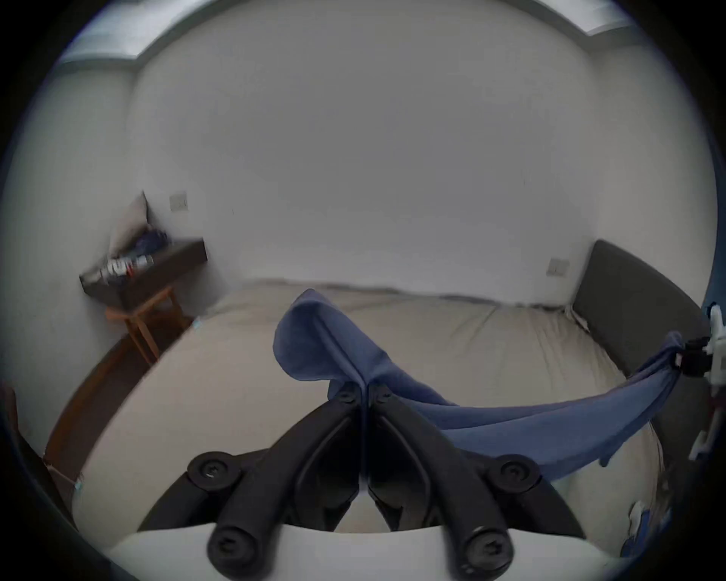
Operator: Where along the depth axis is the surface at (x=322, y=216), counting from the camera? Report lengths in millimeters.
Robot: I'd estimate 902 mm.
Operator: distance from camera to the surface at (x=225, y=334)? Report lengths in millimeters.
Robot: I'd estimate 614 mm.
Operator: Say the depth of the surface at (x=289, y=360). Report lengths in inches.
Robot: That's 5.2 in.
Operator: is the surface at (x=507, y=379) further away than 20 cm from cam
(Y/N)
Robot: Y
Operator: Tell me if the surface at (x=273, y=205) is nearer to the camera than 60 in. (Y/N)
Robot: Y
